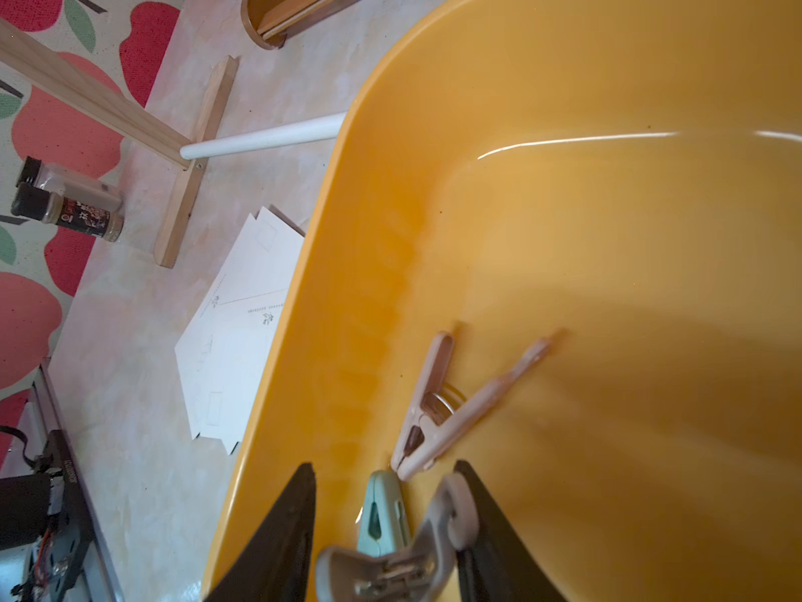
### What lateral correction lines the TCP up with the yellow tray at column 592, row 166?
8.2cm right or so.

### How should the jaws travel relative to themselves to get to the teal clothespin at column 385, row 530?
0.2cm right, 5.2cm down and 1.8cm forward in the gripper frame.

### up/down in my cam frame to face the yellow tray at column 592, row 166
Shift up, then it points at the yellow tray at column 592, row 166.

